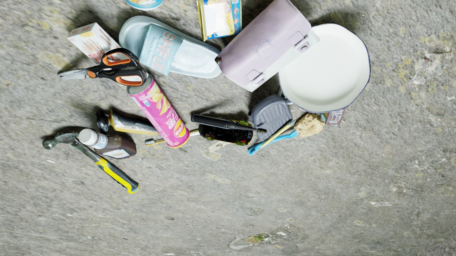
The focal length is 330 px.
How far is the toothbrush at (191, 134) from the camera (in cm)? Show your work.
Edge pixels: (144, 143), (199, 131)
Physical size across the view ≈ 15.9 cm
Apparent size = √((199 - 144)² + (143 - 131)²) = 56 px
Depth = focal length · physical size / apparent size = 330 · 15.9 / 56 = 93.7 cm
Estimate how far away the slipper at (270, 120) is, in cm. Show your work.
Edge pixels: (254, 127), (286, 102)
Physical size across the view ≈ 11.0 cm
Apparent size = √((286 - 254)² + (127 - 102)²) = 41 px
Depth = focal length · physical size / apparent size = 330 · 11.0 / 41 = 88.5 cm
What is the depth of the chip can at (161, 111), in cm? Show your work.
Edge pixels: (140, 85), (182, 145)
Physical size across the view ≈ 18.5 cm
Apparent size = √((182 - 140)² + (145 - 85)²) = 73 px
Depth = focal length · physical size / apparent size = 330 · 18.5 / 73 = 83.6 cm
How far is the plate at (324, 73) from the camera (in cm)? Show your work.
Edge pixels: (355, 34), (299, 107)
Physical size across the view ≈ 21.7 cm
Apparent size = √((355 - 299)² + (107 - 34)²) = 92 px
Depth = focal length · physical size / apparent size = 330 · 21.7 / 92 = 77.8 cm
